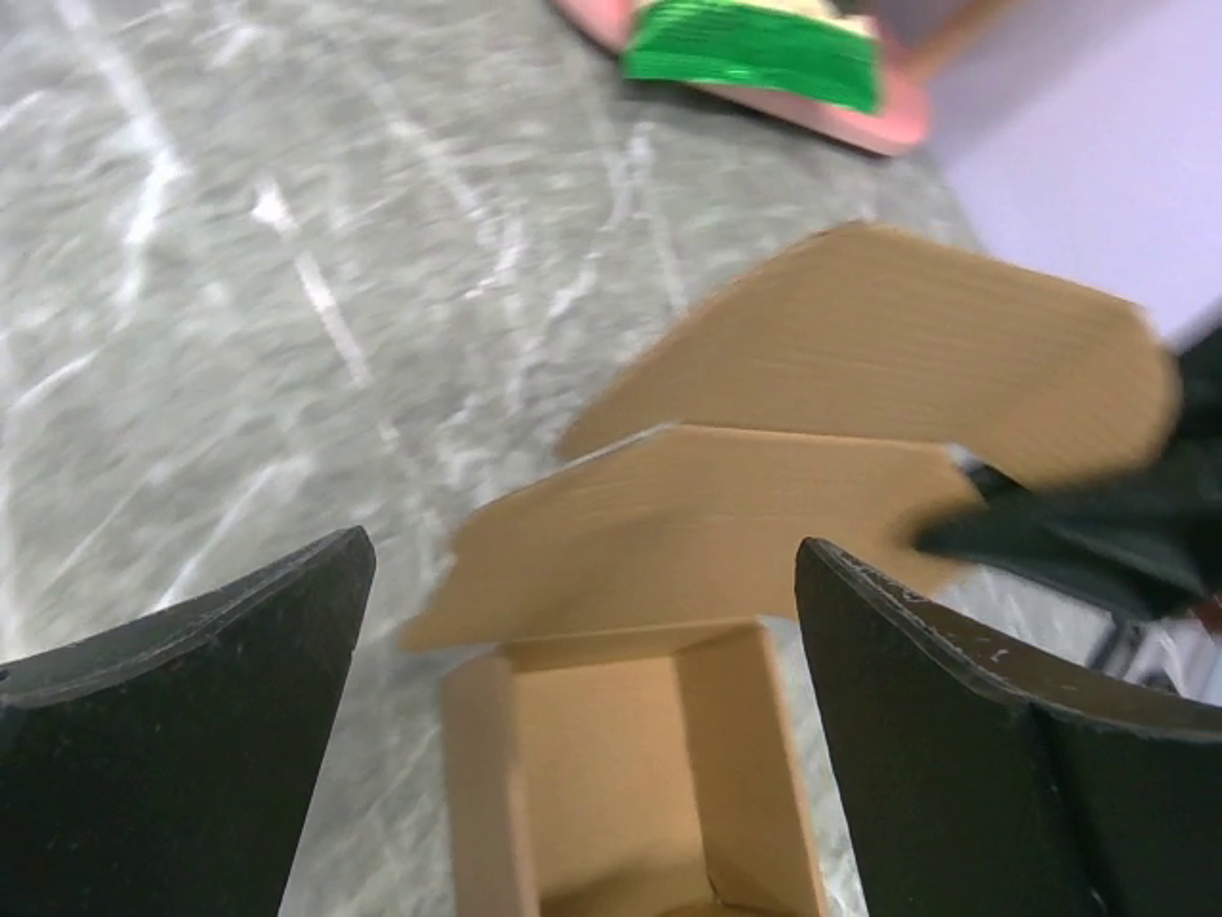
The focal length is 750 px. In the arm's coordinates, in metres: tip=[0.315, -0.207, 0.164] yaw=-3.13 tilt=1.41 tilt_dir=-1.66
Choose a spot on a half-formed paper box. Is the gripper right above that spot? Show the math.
Half-formed paper box: at (621, 772)
Spot straight below the gripper: (437, 644)
Gap right in the picture ≈ 0.101 m
Gap up in the picture ≈ -0.022 m
Picture right, in the arm's axes = (cos(yaw), sin(yaw)) = (cos(-3.13), sin(-3.13)) = (-1.000, -0.012)
Picture up, in the arm's axes = (-sin(yaw), cos(yaw)) = (0.012, -1.000)
Move = gap right × picture right + gap up × picture up = 0.101 × (-1.000, -0.012) + (-0.022) × (0.012, -1.000) = (-0.101, 0.021) m
Goal = tip + move = (0.315, -0.207) + (-0.101, 0.021) = (0.214, -0.186) m
Distance to move = √((-0.101)² + 0.021²) = 0.103 m
Lined up (within 0.02 m)? 0.103 ≥ 0.02, so no
